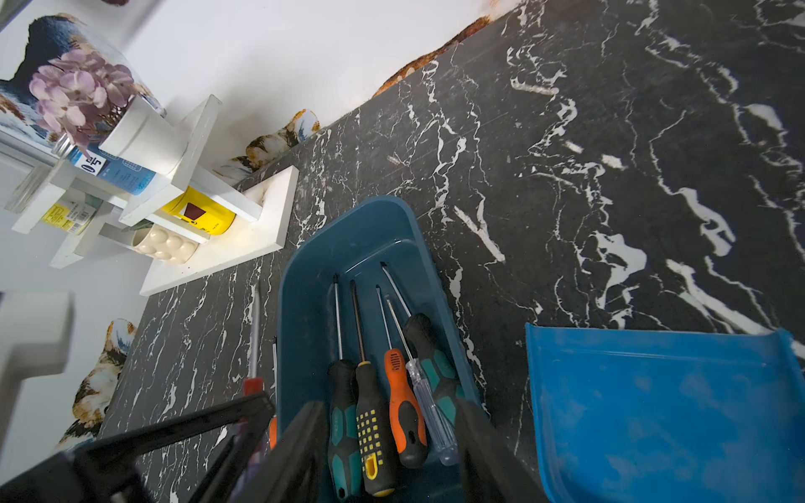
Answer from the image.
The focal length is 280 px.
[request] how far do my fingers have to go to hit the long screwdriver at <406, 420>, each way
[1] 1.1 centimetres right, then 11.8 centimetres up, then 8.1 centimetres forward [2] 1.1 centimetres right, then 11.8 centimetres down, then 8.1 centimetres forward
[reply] [2]
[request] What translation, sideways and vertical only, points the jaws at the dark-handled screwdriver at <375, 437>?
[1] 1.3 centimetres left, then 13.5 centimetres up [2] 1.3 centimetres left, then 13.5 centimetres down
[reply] [2]
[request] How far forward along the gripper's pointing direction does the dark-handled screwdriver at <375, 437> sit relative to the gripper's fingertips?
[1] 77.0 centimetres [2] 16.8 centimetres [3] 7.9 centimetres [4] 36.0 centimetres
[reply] [3]
